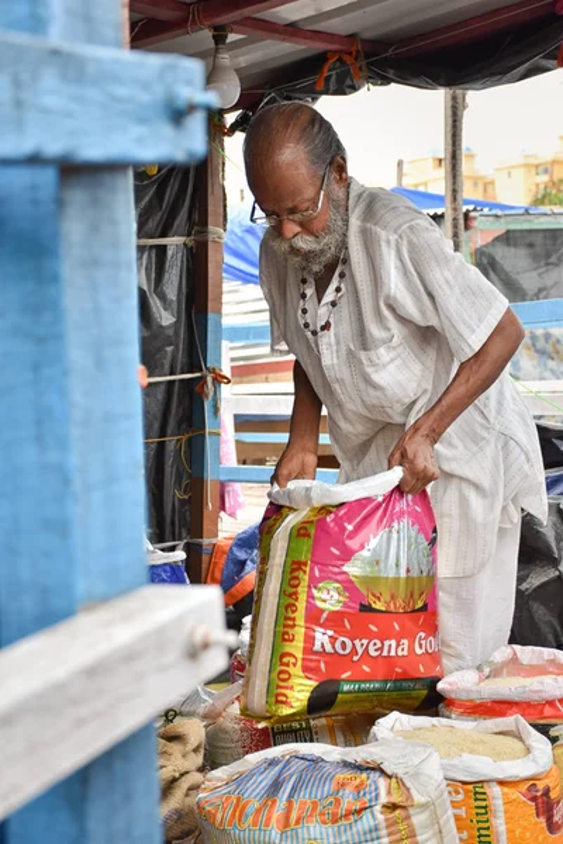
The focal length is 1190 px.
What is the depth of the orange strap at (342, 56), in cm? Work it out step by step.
Edges: (356, 41), (356, 87)
Real size ≈ 18.5 cm
Size in the image = 87 - 41 = 46 px
Depth = focal length * real size / size in the image = 1190 * 18.5 / 46 = 478.6 cm
